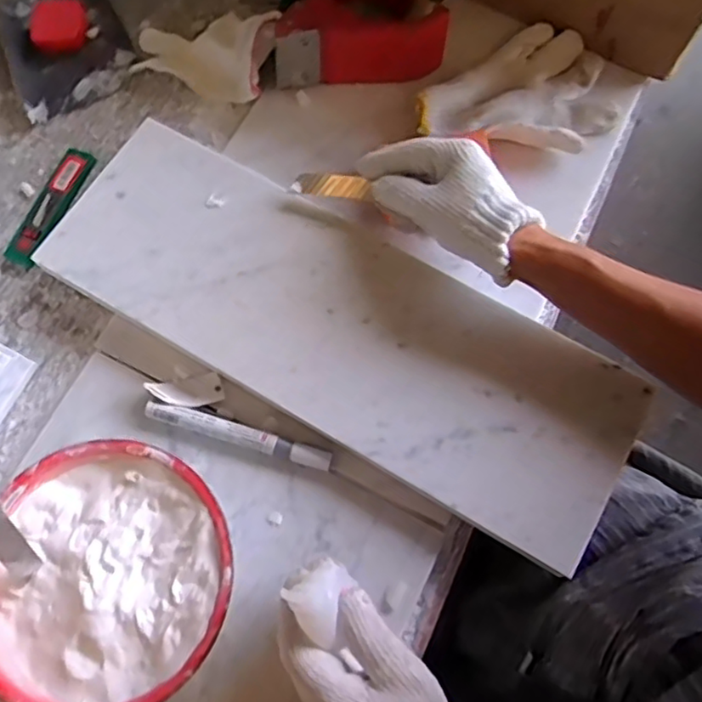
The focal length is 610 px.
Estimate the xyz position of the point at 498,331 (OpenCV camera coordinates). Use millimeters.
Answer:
(109, -14, 452)

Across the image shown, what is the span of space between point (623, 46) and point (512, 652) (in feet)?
1.698

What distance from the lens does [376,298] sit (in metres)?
0.461

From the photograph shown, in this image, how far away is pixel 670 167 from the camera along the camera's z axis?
53.44 inches

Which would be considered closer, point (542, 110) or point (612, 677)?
point (612, 677)

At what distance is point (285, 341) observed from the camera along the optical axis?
0.452 metres

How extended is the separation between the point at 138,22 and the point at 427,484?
1.720ft

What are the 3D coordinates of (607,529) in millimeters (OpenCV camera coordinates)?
(205, 142, 491)

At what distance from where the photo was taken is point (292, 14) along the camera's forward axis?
51.2cm

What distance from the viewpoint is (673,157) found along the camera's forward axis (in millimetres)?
1361

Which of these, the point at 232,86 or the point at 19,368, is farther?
the point at 232,86

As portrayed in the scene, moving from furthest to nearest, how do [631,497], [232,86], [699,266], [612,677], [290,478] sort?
[699,266] → [232,86] → [631,497] → [290,478] → [612,677]

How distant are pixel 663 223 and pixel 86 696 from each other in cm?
136.6

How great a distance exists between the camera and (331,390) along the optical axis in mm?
442

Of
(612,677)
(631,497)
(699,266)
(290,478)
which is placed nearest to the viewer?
(612,677)

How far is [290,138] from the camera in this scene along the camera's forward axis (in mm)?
543

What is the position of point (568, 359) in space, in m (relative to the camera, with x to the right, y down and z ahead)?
(0.159, 0.007, 0.448)

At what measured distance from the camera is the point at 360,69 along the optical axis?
21.12 inches

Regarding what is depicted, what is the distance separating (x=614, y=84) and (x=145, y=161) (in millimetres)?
413

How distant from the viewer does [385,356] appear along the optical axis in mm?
448

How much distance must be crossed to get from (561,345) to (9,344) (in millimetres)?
436

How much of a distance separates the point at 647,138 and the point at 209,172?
120.8cm

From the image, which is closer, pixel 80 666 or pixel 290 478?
pixel 80 666
